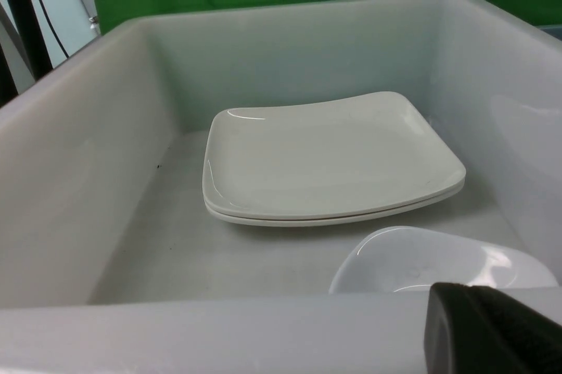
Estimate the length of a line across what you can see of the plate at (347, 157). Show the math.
Physical size ≈ 23.4 cm
Edge pixels: (203, 172), (446, 145)
Size in the image = √((446 - 203)² + (172 - 145)²) = 244 px
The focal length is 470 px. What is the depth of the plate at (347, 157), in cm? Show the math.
Distance from the camera = focal length · physical size / size in the image = 470 · 23.4 / 244 = 45.1 cm
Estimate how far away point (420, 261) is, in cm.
31.3
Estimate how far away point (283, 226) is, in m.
0.386
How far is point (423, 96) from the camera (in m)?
0.583
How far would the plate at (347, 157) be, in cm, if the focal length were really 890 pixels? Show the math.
Distance from the camera = focal length · physical size / size in the image = 890 · 23.4 / 244 = 85.4 cm
